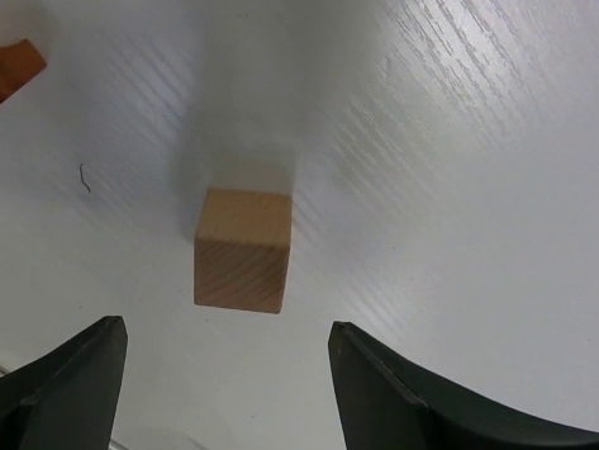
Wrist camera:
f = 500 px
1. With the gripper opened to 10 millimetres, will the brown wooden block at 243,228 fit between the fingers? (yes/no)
no
